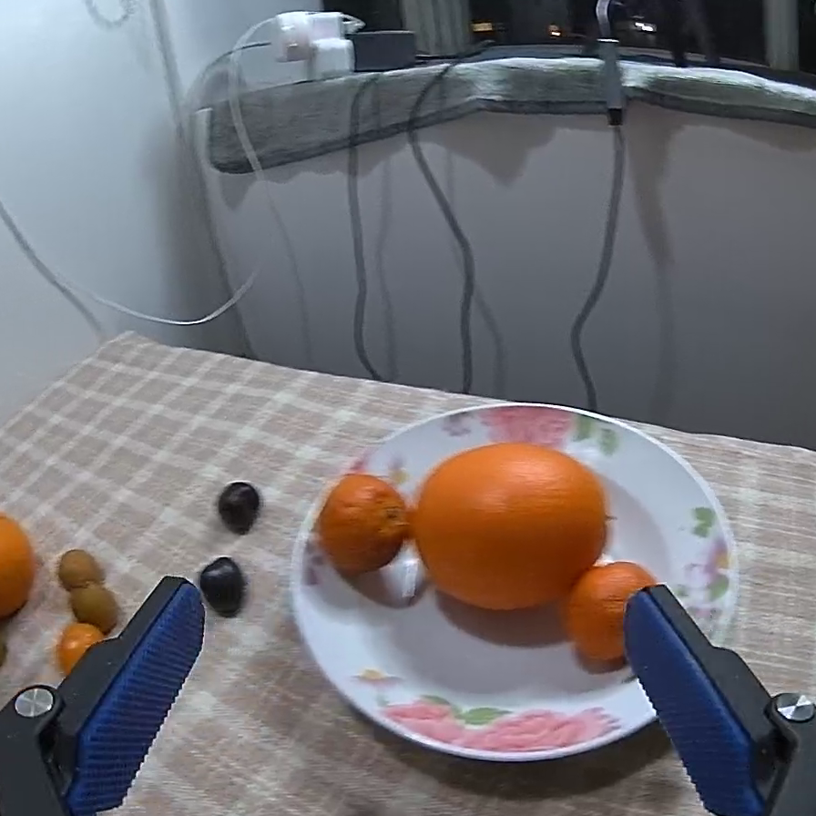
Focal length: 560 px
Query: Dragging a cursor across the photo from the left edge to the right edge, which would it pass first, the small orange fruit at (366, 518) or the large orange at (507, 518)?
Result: The small orange fruit.
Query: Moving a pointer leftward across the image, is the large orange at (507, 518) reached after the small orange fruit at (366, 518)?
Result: No.
